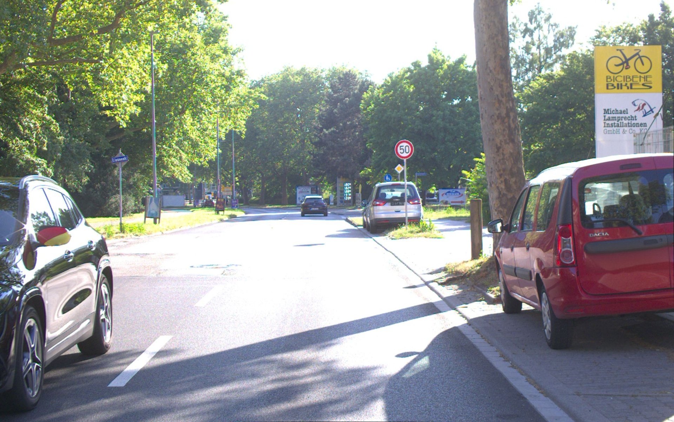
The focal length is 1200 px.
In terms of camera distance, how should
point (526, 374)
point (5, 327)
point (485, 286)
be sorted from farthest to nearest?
1. point (485, 286)
2. point (526, 374)
3. point (5, 327)

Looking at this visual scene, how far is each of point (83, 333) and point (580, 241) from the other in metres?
4.13

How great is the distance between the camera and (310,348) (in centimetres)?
1110

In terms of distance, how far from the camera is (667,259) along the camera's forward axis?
995 cm

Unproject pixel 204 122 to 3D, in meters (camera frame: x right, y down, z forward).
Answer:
(-8.36, -5.39, 77.44)

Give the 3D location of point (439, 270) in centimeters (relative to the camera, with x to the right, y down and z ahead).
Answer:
(179, 109, 2067)

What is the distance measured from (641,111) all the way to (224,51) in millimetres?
44026

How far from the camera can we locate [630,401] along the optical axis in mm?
8136

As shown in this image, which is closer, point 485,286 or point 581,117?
point 485,286

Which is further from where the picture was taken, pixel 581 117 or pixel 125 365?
pixel 581 117

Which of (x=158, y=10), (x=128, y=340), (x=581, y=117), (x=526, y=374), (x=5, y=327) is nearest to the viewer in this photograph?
(x=5, y=327)

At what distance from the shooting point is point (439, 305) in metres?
15.0

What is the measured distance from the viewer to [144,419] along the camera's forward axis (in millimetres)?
7705

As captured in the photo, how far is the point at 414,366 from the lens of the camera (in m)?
9.99

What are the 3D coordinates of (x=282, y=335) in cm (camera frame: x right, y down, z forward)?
(-53, 128, 1204)

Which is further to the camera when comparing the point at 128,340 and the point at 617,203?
the point at 128,340

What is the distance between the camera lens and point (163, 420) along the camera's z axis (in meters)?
7.75

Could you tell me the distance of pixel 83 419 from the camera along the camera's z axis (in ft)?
25.5

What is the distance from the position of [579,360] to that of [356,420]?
2981mm

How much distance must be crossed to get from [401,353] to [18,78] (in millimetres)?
46086

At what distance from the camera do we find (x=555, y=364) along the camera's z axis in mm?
9879

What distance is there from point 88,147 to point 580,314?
56.5 m

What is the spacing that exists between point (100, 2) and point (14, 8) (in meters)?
5.44
